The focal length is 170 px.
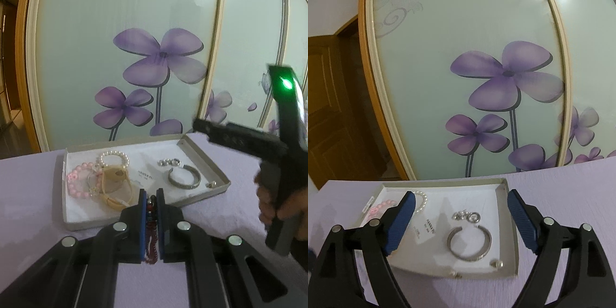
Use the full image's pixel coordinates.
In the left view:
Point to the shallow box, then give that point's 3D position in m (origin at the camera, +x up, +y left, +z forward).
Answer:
(216, 171), at (-0.037, -0.132, 0.331)

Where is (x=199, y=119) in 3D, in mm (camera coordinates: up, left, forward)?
(46, -60, 213)

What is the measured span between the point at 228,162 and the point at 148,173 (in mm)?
210

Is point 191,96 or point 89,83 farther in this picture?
point 191,96

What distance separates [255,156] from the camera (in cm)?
13.6

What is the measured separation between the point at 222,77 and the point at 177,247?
3.261 ft

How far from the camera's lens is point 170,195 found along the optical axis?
29.1 centimetres

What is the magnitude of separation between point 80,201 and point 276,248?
29.8 centimetres

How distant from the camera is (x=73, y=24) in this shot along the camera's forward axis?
16.31 inches

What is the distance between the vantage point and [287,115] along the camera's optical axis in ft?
0.38

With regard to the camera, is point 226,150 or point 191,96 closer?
point 226,150

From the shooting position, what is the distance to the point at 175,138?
42.6 cm

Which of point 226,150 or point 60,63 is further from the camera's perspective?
point 60,63

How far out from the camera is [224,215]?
26.1 centimetres

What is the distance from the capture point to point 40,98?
20.69 inches

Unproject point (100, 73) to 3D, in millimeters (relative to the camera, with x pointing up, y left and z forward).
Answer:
(318, 211, 579)

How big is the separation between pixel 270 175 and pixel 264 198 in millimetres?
34

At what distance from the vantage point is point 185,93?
2.593ft
